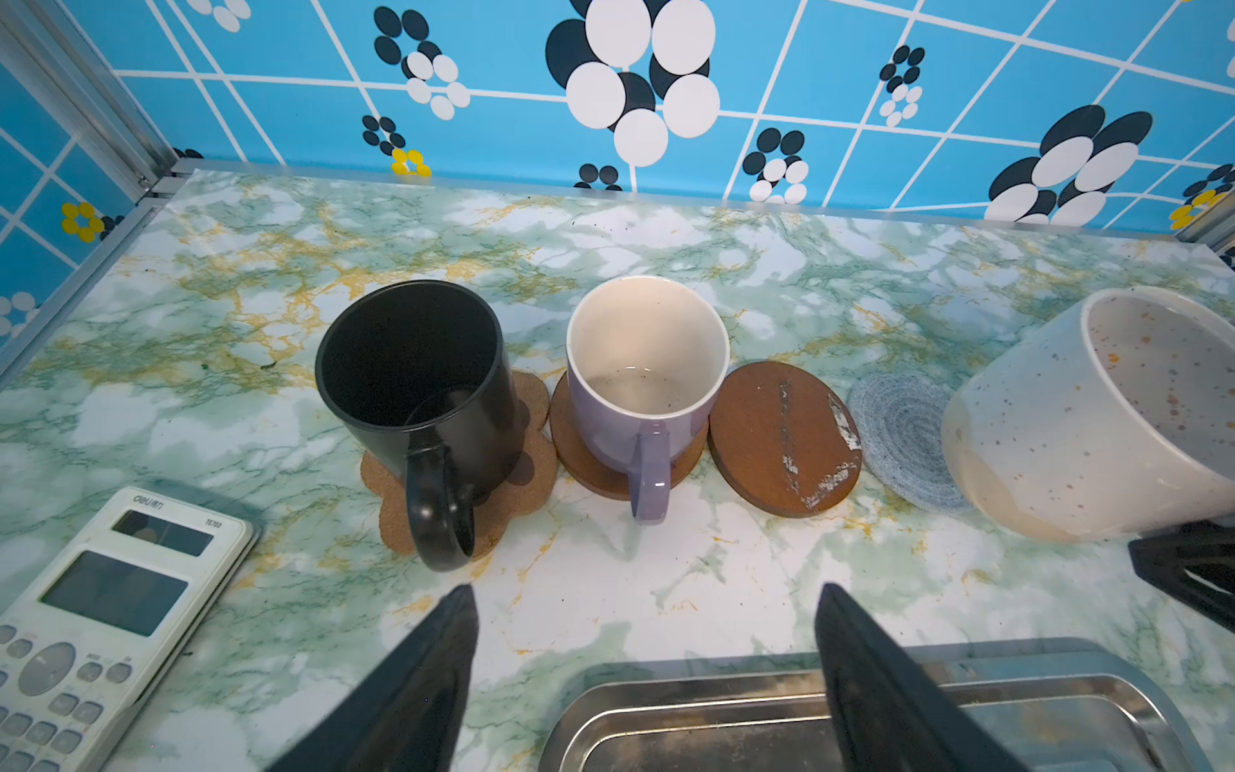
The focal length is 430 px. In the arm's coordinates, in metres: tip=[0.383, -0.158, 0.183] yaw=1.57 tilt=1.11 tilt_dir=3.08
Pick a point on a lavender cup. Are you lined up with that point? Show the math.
Lavender cup: at (645, 333)
Spot straight below the gripper: (601, 666)
Error right in the image ≈ 0.018 m
Error up in the image ≈ 0.163 m
Image right, in the arm's axes = (cos(yaw), sin(yaw)) = (cos(1.57), sin(1.57)) = (0.001, 1.000)
Image up, in the arm's axes = (-sin(yaw), cos(yaw)) = (-1.000, 0.001)
Move = error right × image right + error up × image up = 0.018 × (0.001, 1.000) + 0.163 × (-1.000, 0.001) = (-0.163, 0.018) m
Target = tip + move = (0.383, -0.158) + (-0.163, 0.018) = (0.220, -0.140) m
Distance to move = √((-0.163)² + 0.018²) = 0.164 m
Lined up (within 0.02 m)? 0.164 ≥ 0.02, so no
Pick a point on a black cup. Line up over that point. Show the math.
Black cup: at (413, 368)
Spot straight below the gripper: (601, 666)
Error right in the image ≈ -0.119 m
Error up in the image ≈ 0.133 m
Image right, in the arm's axes = (cos(yaw), sin(yaw)) = (cos(1.57), sin(1.57)) = (0.001, 1.000)
Image up, in the arm's axes = (-sin(yaw), cos(yaw)) = (-1.000, 0.001)
Move = error right × image right + error up × image up = -0.119 × (0.001, 1.000) + 0.133 × (-1.000, 0.001) = (-0.133, -0.119) m
Target = tip + move = (0.383, -0.158) + (-0.133, -0.119) = (0.250, -0.277) m
Distance to move = √((-0.133)² + (-0.119)²) = 0.178 m
Already lined up (within 0.02 m)? 0.178 ≥ 0.02, so no
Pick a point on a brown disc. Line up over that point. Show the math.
Brown disc: at (786, 457)
Spot straight below the gripper: (601, 666)
Error right in the image ≈ 0.120 m
Error up in the image ≈ 0.109 m
Image right, in the arm's axes = (cos(yaw), sin(yaw)) = (cos(1.57), sin(1.57)) = (0.001, 1.000)
Image up, in the arm's axes = (-sin(yaw), cos(yaw)) = (-1.000, 0.001)
Move = error right × image right + error up × image up = 0.120 × (0.001, 1.000) + 0.109 × (-1.000, 0.001) = (-0.109, 0.120) m
Target = tip + move = (0.383, -0.158) + (-0.109, 0.120) = (0.274, -0.038) m
Distance to move = √((-0.109)² + 0.120²) = 0.162 m
Already lined up (within 0.02 m)? 0.162 ≥ 0.02, so no
